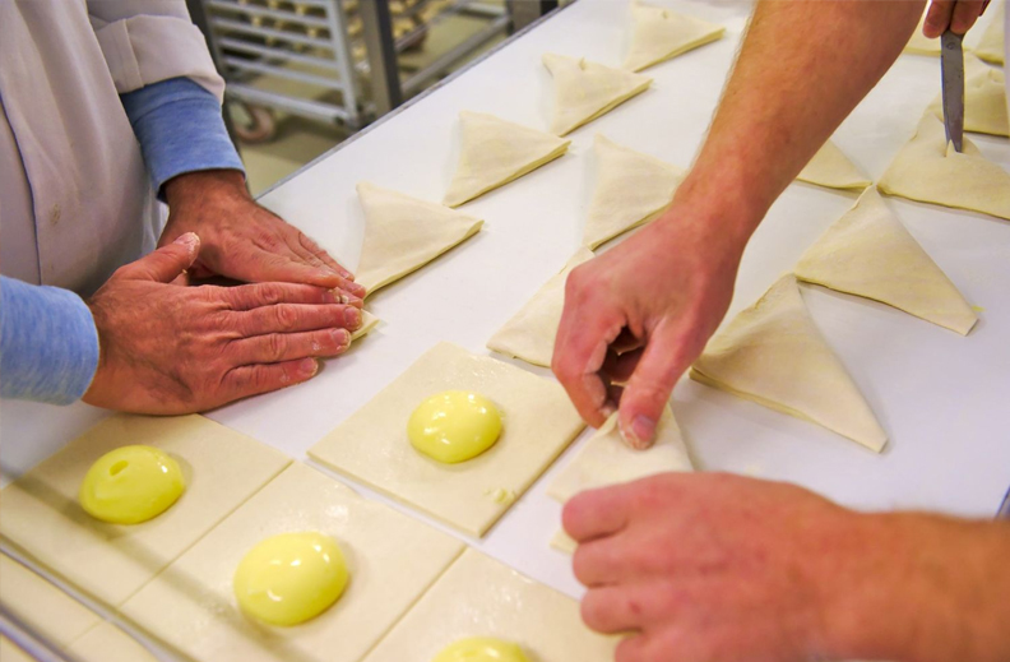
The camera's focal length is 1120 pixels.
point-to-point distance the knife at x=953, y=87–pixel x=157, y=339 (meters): 0.628
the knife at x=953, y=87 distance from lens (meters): 0.880
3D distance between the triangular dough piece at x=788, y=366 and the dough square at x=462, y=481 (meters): 0.216
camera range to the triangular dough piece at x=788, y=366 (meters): 0.702
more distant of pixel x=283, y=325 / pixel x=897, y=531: pixel x=283, y=325
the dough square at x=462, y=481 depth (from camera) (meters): 0.667
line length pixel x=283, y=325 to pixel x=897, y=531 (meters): 0.408
